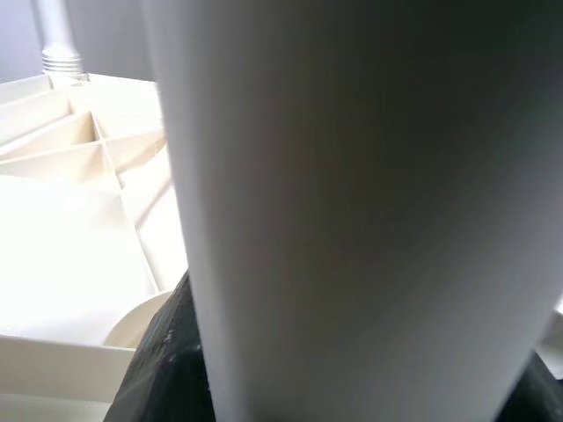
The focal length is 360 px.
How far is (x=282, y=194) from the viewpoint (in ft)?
0.159

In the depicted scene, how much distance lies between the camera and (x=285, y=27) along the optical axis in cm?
4.1

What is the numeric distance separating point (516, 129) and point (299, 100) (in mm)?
26

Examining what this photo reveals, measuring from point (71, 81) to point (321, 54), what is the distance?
0.384 m

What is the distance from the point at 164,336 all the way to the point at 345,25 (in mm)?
55

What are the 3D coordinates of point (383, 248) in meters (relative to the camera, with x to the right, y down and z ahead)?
(0.014, 0.006, 0.049)

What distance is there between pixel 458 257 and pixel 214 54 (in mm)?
43

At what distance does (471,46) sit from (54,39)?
454 millimetres

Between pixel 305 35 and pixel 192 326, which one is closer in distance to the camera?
pixel 305 35

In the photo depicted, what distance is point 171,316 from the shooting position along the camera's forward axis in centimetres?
6.4

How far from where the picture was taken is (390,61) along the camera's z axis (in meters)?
0.040

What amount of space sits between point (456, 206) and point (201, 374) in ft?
0.162

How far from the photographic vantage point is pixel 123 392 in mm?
57

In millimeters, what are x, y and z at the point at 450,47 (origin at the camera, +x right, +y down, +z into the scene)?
(19, -18, 39)

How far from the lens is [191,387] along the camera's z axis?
60mm

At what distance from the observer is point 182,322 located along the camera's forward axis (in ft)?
0.207

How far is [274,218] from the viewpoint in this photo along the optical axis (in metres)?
0.050

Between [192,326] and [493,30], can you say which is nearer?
[493,30]

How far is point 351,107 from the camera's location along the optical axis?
4.2 centimetres

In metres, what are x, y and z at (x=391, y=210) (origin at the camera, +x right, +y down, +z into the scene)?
(0.014, 0.000, 0.047)

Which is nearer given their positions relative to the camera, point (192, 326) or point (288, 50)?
point (288, 50)
